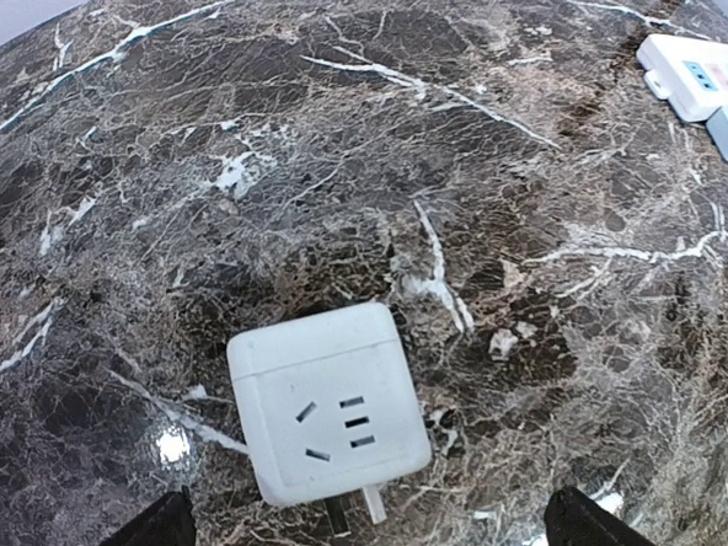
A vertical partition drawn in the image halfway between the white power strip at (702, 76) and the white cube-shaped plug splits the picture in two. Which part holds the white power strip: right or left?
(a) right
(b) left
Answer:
a
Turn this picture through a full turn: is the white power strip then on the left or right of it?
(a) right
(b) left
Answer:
a
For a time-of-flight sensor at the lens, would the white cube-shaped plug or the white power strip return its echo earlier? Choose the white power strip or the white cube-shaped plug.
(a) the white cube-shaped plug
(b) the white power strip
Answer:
a
